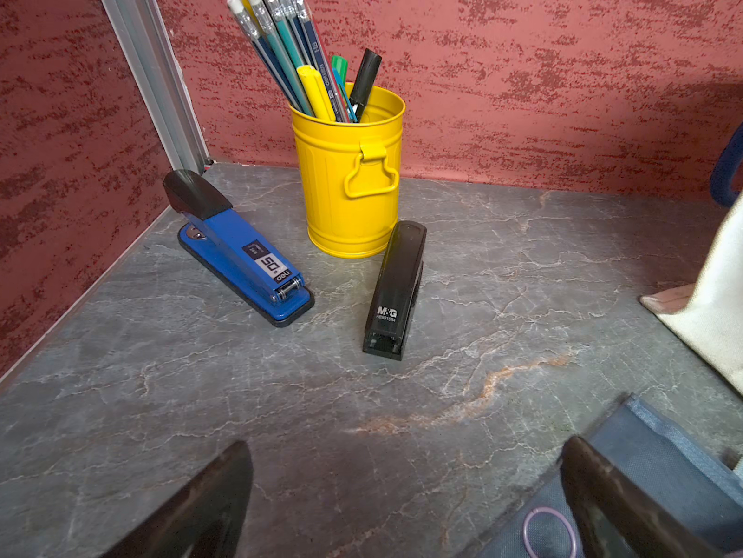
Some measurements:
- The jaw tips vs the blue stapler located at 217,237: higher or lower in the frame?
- Lower.
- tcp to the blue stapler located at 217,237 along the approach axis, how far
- Approx. 15.7 centimeters.
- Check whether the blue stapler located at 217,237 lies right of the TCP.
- No.
